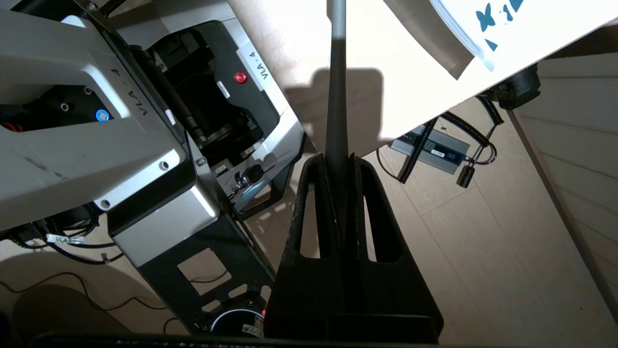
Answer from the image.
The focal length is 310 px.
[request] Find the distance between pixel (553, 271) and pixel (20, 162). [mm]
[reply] approximately 1365 mm
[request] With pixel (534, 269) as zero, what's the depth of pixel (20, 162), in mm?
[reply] approximately -861 mm
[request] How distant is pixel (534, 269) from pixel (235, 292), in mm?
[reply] approximately 1080 mm
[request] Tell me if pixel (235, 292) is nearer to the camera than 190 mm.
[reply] no
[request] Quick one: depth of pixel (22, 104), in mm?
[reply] approximately 379 mm
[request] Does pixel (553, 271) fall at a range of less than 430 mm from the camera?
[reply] no
